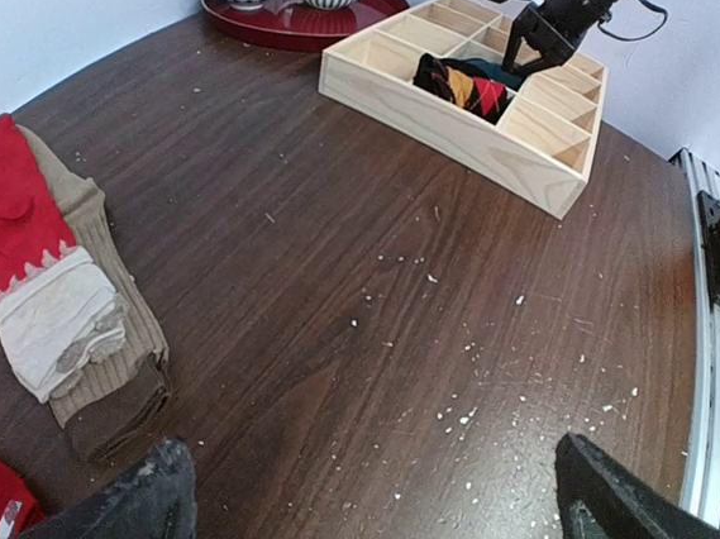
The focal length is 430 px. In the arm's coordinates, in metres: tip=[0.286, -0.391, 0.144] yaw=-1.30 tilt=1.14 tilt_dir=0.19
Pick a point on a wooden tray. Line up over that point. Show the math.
Wooden tray: at (538, 152)
Going straight down, the gripper lands at: (333, 508)
Offset right in the image ~ 0.148 m
Offset up in the image ~ 0.253 m
Image right, in the arm's axes = (cos(yaw), sin(yaw)) = (cos(-1.30), sin(-1.30)) = (0.267, -0.964)
Image up, in the arm's axes = (-sin(yaw), cos(yaw)) = (0.964, 0.267)
Move = offset right * image right + offset up * image up = 0.148 * (0.267, -0.964) + 0.253 * (0.964, 0.267) = (0.283, -0.075) m
Goal = tip + move = (0.286, -0.391) + (0.283, -0.075) = (0.569, -0.466) m
Distance to move = sqrt(0.283**2 + (-0.075)**2) = 0.293 m
Already lined up (within 0.02 m)? 0.293 >= 0.02, so no
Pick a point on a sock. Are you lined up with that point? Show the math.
Sock: at (53, 305)
Going straight down, the gripper lands at: (333, 508)
Offset right in the image ~ -0.178 m
Offset up in the image ~ 0.083 m
Image right, in the arm's axes = (cos(yaw), sin(yaw)) = (cos(-1.30), sin(-1.30)) = (0.267, -0.964)
Image up, in the arm's axes = (-sin(yaw), cos(yaw)) = (0.964, 0.267)
Move = offset right * image right + offset up * image up = -0.178 * (0.267, -0.964) + 0.083 * (0.964, 0.267) = (0.032, 0.194) m
Goal = tip + move = (0.286, -0.391) + (0.032, 0.194) = (0.318, -0.197) m
Distance to move = sqrt(0.032**2 + 0.194**2) = 0.197 m
Lined up (within 0.02 m)? 0.197 >= 0.02, so no
